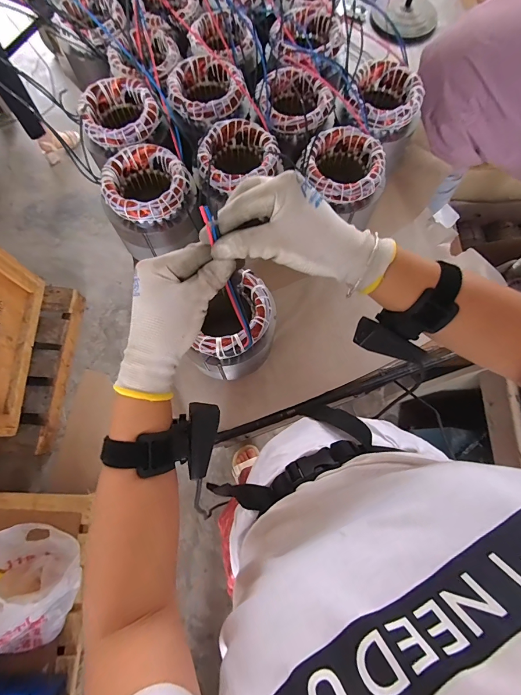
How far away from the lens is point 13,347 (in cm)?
121.2

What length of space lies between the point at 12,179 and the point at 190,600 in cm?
224.0

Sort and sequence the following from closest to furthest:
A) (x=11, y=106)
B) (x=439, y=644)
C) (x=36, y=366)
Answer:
(x=439, y=644) < (x=36, y=366) < (x=11, y=106)

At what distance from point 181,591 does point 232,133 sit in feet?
4.85

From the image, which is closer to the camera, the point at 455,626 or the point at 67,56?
the point at 455,626

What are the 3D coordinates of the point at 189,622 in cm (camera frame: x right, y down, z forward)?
(-25.9, 100.8, 120.9)

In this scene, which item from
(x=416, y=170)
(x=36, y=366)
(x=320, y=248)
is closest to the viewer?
(x=320, y=248)

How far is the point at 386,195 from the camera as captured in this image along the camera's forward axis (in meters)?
0.75

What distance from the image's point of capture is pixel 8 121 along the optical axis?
1879mm

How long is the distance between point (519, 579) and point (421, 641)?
0.198ft

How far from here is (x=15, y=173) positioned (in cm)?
181.1

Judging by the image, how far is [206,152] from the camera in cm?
54.7

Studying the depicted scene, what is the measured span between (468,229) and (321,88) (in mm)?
1129

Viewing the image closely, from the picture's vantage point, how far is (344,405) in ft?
4.73

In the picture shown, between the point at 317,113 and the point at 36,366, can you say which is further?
the point at 36,366

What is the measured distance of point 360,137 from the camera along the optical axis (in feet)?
1.83

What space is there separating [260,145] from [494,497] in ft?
1.92

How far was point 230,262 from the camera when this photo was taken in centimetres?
30.1

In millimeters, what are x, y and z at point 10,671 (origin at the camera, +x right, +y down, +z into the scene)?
(-861, 1116, 1136)

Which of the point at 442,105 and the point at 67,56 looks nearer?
the point at 67,56

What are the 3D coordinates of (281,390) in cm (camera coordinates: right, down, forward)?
(3.8, 7.8, 60.3)

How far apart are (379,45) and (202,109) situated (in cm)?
221.0

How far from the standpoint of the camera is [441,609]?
0.17m
